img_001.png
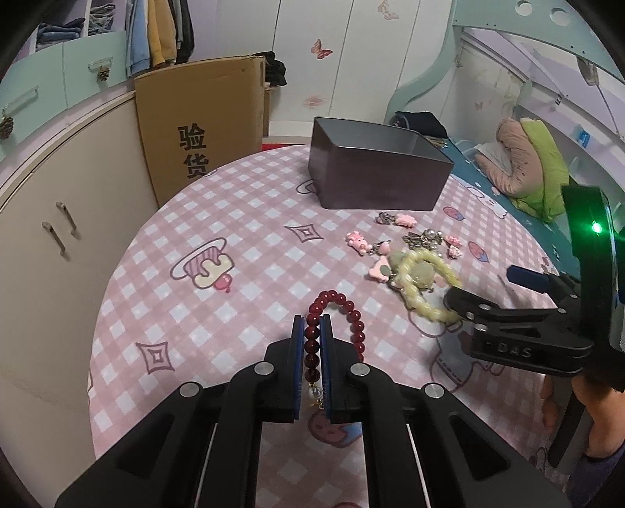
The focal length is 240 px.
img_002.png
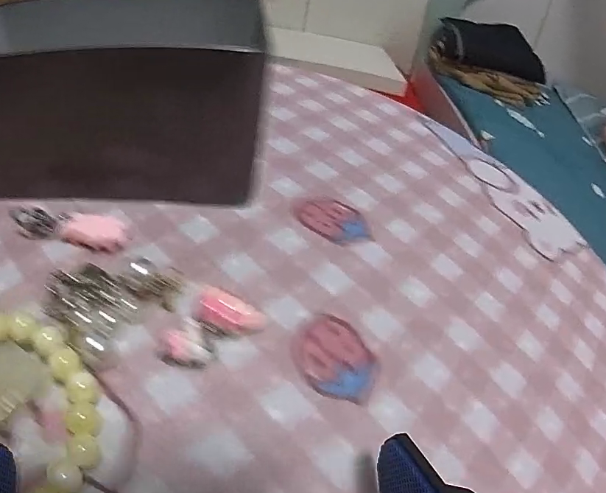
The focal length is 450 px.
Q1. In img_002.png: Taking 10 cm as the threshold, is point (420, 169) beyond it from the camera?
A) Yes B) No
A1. A

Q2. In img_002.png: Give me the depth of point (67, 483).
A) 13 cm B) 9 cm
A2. B

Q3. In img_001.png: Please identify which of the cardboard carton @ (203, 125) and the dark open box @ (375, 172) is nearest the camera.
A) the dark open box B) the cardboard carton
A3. A

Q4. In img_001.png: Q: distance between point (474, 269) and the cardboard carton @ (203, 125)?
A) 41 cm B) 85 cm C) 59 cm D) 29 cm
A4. B

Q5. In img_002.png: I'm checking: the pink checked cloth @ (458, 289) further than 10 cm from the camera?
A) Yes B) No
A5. A

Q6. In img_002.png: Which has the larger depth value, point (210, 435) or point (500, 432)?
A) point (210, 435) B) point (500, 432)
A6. B

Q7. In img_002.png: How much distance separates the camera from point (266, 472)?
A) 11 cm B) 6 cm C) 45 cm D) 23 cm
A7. A

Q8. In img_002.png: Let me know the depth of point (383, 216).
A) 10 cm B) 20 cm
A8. B

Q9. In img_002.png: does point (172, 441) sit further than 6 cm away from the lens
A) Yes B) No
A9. A

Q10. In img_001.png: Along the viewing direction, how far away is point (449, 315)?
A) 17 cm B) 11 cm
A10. A

